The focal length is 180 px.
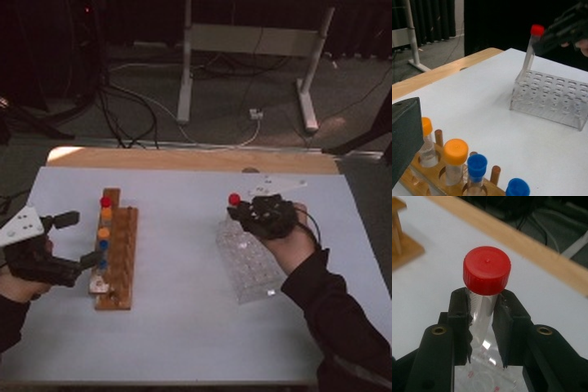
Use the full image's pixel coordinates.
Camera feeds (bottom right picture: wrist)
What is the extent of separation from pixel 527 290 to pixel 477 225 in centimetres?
23.0

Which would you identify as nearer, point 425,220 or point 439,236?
point 439,236

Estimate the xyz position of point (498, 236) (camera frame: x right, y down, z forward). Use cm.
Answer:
(1.9, -13.6, 42.7)

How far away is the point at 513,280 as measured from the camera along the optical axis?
0.321 meters

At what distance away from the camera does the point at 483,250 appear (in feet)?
0.231

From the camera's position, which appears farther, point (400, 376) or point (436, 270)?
point (436, 270)

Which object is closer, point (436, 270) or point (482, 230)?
point (436, 270)

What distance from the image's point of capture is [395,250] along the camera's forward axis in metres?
0.294

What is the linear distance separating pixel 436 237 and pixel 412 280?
0.408 feet

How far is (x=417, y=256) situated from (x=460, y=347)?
284 millimetres

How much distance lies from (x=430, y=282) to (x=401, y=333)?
98 millimetres

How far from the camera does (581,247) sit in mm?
1533

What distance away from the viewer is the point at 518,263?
35.0cm

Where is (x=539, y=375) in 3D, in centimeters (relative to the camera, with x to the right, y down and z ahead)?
(1.8, 3.1, 7.0)

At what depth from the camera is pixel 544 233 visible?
5.237 ft

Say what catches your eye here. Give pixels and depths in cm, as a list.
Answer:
- red-capped tube [487, 271]: 6.4 cm

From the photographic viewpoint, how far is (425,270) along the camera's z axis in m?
0.298

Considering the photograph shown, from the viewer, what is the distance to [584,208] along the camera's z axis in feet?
6.249
